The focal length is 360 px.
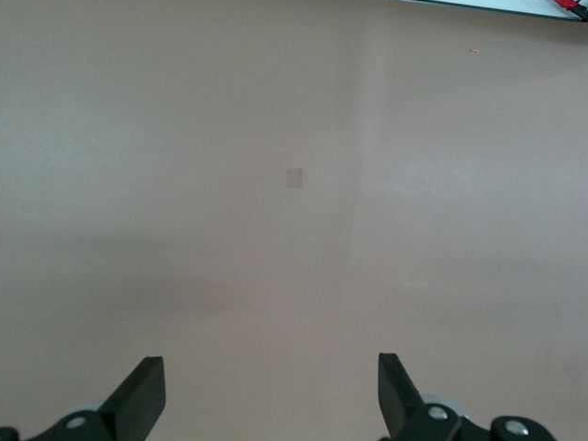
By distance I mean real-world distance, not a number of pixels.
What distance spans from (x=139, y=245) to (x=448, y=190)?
483 mm

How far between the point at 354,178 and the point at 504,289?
305 millimetres

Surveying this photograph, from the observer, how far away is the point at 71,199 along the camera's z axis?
0.537 m

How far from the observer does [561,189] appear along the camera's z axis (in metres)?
0.576

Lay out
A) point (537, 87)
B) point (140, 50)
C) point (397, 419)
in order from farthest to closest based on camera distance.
point (537, 87), point (140, 50), point (397, 419)

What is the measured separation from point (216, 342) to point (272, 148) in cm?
31.2

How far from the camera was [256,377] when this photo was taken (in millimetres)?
569

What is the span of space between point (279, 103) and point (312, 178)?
12.4 centimetres

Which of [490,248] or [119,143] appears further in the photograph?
[490,248]

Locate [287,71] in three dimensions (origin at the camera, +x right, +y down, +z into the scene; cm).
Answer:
(-1.0, -22.3, 54.2)

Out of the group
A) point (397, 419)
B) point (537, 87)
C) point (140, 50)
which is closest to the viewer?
point (397, 419)

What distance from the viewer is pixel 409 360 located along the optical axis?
1.904ft

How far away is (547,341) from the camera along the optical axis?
59.0 centimetres

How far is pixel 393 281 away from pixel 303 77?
34.4 centimetres

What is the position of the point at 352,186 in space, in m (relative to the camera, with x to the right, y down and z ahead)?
(0.090, -0.052, 0.558)

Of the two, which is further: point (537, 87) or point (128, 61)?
point (537, 87)

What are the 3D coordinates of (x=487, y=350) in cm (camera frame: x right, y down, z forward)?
(31.8, 21.4, 58.6)

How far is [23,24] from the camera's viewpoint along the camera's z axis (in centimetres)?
51.9

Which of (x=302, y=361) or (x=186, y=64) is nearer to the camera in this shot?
(x=186, y=64)

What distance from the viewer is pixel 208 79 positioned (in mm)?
537

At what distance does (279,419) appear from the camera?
57.5 centimetres

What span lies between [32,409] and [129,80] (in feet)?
1.713

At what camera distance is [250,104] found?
0.542m
